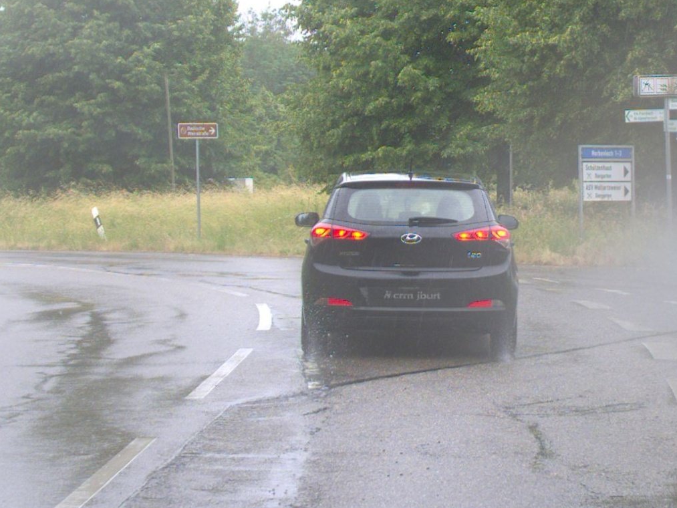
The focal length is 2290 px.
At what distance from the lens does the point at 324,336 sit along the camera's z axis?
57.0ft

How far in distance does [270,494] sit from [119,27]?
55567mm

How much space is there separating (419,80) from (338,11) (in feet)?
11.6

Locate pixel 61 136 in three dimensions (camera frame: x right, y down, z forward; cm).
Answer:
(-792, -336, 6583)

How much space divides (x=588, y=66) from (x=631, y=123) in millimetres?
1724

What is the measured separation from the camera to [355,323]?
17360 mm

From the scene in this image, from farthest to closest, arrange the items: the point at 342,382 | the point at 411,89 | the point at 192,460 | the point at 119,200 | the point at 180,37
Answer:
the point at 180,37 → the point at 119,200 → the point at 411,89 → the point at 342,382 → the point at 192,460

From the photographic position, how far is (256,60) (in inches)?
2788

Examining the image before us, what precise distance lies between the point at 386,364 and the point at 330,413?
9.94ft

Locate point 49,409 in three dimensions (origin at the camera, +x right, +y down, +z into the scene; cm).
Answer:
(-186, 99, 1487)

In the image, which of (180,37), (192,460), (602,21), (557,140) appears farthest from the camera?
(180,37)

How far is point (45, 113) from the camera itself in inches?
2594

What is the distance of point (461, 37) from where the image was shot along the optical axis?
160 ft

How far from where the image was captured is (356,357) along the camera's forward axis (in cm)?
1759

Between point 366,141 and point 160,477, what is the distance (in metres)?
39.4

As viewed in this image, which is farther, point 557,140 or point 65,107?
point 65,107

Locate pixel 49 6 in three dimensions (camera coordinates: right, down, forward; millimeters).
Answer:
(-8445, -7209, 67254)

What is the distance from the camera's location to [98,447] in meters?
12.8

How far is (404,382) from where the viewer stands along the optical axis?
52.3 feet

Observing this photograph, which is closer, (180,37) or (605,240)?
(605,240)

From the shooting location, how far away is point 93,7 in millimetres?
66408

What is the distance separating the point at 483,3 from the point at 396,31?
1.98 m

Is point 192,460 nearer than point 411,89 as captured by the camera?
Yes
